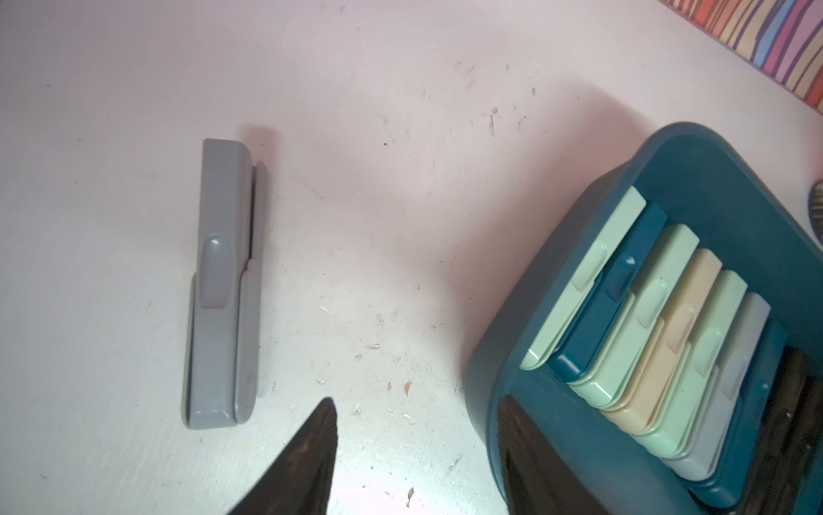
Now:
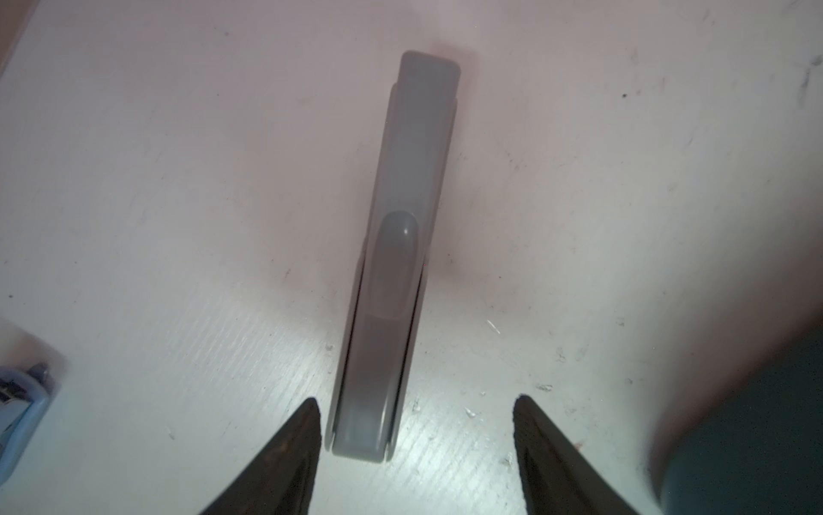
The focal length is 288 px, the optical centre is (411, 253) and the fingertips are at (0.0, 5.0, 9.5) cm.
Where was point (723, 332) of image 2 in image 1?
[486, 279]
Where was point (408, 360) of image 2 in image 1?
[244, 341]
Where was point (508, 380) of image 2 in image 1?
[345, 348]
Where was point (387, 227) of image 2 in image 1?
[207, 248]
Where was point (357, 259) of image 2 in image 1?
[192, 275]
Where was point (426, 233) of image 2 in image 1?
[239, 247]
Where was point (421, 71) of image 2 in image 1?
[215, 150]
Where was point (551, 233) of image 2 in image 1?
[355, 237]
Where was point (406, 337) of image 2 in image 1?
[235, 321]
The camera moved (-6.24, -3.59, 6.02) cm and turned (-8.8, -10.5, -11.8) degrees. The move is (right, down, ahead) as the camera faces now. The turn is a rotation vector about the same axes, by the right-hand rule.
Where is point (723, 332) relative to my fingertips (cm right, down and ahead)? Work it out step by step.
Same point in image 1: (486, 279)
Lens distortion: small
Without the rotation = (486, 279) rotated by (8.8, 10.5, 11.8) degrees = (542, 256)
Disparity in x = 542 - 723 = -181 px
Pixels from centre = 542 - 411 = 131 px
Depth = (focal length * move right - pixels from centre * move ahead) / disparity = (288 * (-6.24) - 131 * 6.02) / (-181) = (-1797.12 - 788.62) / (-181) = -2585.74 / (-181) = 14.3 cm
Right of the camera ≈ 15.6 cm
Down from the camera ≈ 3.7 cm
From the fingertips = (right, down, depth) - fingertips = (15.6, 3.7, 14.3) - (0.0, 5.0, 9.5) = (15.6, -1.3, 4.8) cm
Between the fingers? no
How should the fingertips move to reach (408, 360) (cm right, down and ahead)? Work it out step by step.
Same point in image 1: (244, 341)
Lens distortion: small
Without the rotation = (244, 341) rotated by (8.8, 10.5, 11.8) degrees = (303, 263)
Disparity in x = 303 - 408 = -105 px
Pixels from centre = 303 - 411 = -108 px
Depth = (focal length * move right - pixels from centre * move ahead) / disparity = (288 * (-6.24) - (-108) * 6.02) / (-105) = (-1797.12 - (-650.16)) / (-105) = -1146.96 / (-105) = 10.9 cm
Right of the camera ≈ -0.1 cm
Down from the camera ≈ 3.8 cm
From the fingertips = (right, down, depth) - fingertips = (-0.1, 3.8, 10.9) - (0.0, 5.0, 9.5) = (-0.1, -1.2, 1.4) cm
Between the fingers? no
